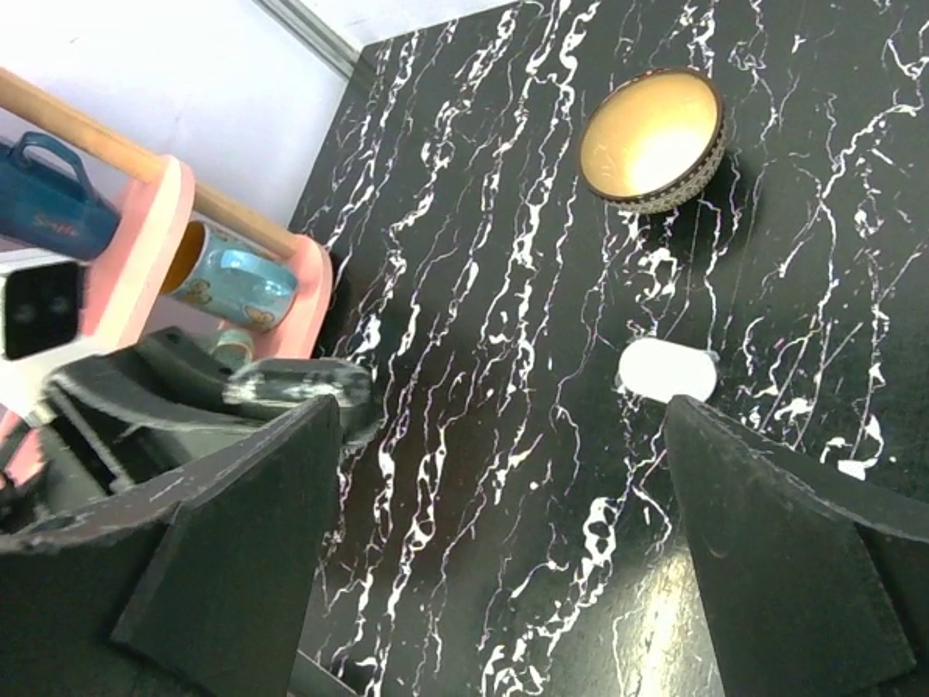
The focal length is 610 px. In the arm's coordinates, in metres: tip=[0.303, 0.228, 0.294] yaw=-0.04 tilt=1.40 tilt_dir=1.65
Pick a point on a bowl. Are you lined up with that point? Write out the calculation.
Bowl: at (657, 134)
Spot straight below the gripper: (780, 550)
Offset right in the picture: about -0.018 m
Offset up in the picture: about 0.305 m
Picture right, in the arm's axes = (cos(yaw), sin(yaw)) = (cos(-0.04), sin(-0.04)) = (0.999, -0.040)
Picture up, in the arm's axes = (-sin(yaw), cos(yaw)) = (0.040, 0.999)
Move = offset right * picture right + offset up * picture up = -0.018 * (0.999, -0.040) + 0.305 * (0.040, 0.999) = (-0.006, 0.305) m
New position = tip + move = (0.303, 0.228) + (-0.006, 0.305) = (0.297, 0.533) m
Distance to move = sqrt((-0.006)^2 + 0.305^2) = 0.305 m
Lined up (within 0.02 m)? 0.305 >= 0.02, so no
